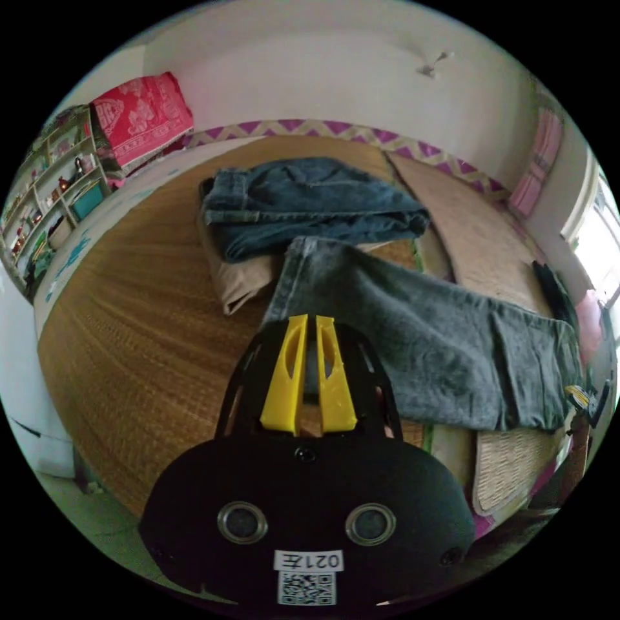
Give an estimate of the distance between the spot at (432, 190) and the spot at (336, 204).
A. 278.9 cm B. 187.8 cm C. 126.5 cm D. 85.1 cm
D. 85.1 cm
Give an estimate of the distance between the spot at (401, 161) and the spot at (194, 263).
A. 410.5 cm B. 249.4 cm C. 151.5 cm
C. 151.5 cm
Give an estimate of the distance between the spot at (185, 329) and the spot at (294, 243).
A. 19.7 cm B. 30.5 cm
A. 19.7 cm
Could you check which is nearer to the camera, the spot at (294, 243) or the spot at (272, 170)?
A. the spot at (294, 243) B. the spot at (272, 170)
A. the spot at (294, 243)
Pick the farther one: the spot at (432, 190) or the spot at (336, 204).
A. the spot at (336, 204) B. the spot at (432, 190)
B. the spot at (432, 190)
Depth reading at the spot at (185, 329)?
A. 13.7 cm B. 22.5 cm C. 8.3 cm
B. 22.5 cm
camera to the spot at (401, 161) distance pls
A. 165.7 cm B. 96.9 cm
B. 96.9 cm
